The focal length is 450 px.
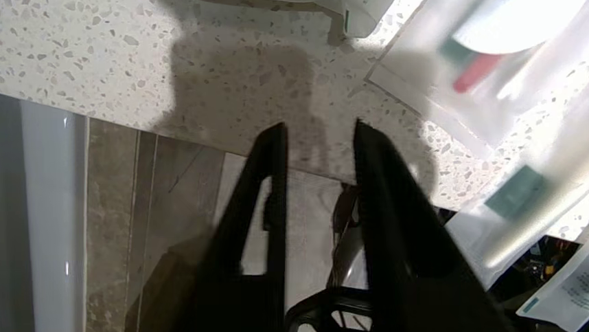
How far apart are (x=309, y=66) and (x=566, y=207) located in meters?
0.141

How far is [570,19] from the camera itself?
18.3 centimetres

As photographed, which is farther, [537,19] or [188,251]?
[188,251]

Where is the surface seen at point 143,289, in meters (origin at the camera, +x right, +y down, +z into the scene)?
(-0.231, 0.188, 0.683)

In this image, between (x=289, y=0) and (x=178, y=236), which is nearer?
(x=289, y=0)

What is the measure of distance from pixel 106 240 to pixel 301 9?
17.52 inches

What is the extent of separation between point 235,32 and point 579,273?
0.203 metres

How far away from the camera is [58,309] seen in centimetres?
57.8

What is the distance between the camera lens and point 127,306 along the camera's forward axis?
2.066 ft

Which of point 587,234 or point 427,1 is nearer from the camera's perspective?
point 427,1

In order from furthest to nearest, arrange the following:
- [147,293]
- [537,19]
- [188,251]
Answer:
[188,251], [147,293], [537,19]

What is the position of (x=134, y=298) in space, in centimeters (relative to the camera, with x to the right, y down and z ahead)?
(-23.4, 19.3, 64.9)

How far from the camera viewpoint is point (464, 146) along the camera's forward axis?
0.694 ft

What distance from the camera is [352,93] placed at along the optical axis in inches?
8.17

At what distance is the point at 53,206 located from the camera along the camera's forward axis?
484mm

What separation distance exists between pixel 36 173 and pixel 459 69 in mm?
438

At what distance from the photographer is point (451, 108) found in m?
0.205

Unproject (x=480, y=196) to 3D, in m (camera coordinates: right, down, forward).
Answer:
(0.091, 0.015, 0.222)

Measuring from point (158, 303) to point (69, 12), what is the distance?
70.9 centimetres

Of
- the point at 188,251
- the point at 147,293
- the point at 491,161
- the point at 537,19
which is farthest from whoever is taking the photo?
the point at 188,251

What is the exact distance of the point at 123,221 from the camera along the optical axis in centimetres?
52.6

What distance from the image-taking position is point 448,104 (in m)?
0.204
